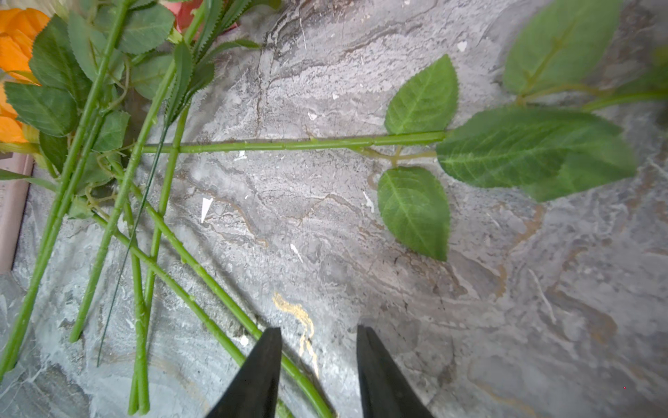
Answer false or true: in the wrist camera view, the gripper is to the right of the long green stem at <170, 169>.
True

Counting everything to the gripper's left as seen by the camera, is the smooth stem at <198, 18> one of the things counted?
Yes

